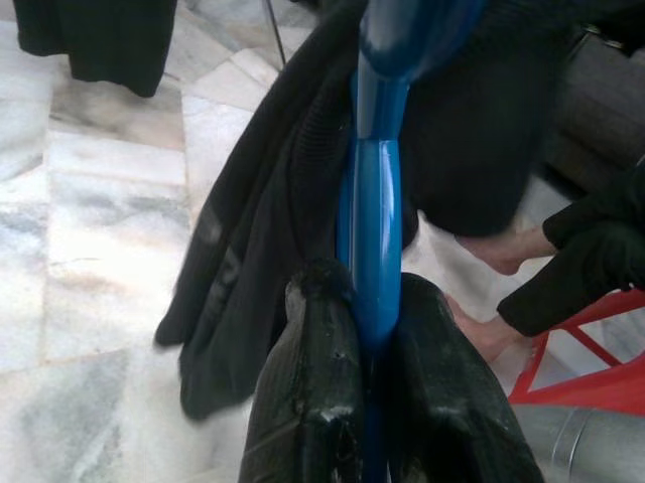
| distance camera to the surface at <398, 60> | 6.1 centimetres |
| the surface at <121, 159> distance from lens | 99.5 centimetres |
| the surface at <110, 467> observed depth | 68.2 centimetres |
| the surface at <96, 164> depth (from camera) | 96.5 centimetres |
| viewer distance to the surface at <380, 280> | 7.0 centimetres |
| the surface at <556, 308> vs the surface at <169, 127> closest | the surface at <556, 308> |
